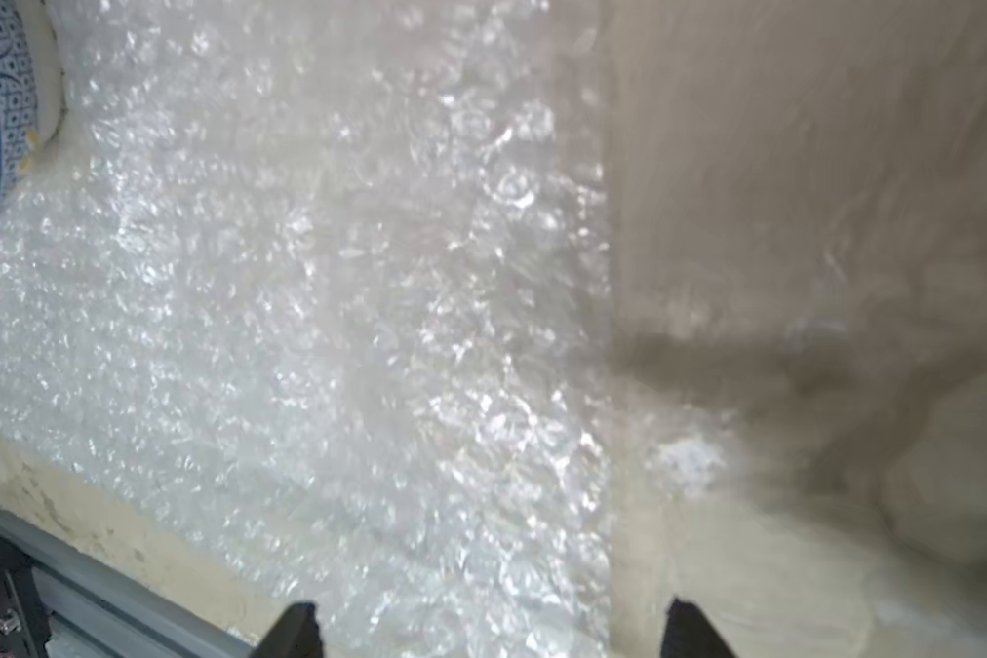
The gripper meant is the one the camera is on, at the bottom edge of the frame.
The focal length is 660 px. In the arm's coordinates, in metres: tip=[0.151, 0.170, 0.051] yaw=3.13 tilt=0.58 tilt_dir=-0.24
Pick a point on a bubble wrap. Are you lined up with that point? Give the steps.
Bubble wrap: pixel (272, 308)
Going straight down, the gripper lands at: (609, 489)
Offset right in the image ≈ -0.093 m
Offset up in the image ≈ 0.016 m
Image right, in the arm's axes = (cos(yaw), sin(yaw)) = (cos(3.13), sin(3.13)) = (-1.000, 0.012)
Image up, in the arm's axes = (-sin(yaw), cos(yaw)) = (-0.012, -1.000)
Move = offset right · image right + offset up · image up = -0.093 · (-1.000, 0.012) + 0.016 · (-0.012, -1.000) = (0.093, -0.017) m
Goal = tip + move = (0.151, 0.170) + (0.093, -0.017) = (0.244, 0.153) m
Distance to move = √(0.093² + (-0.017)²) = 0.095 m
Lined up (within 0.02 m)? 0.095 ≥ 0.02, so no
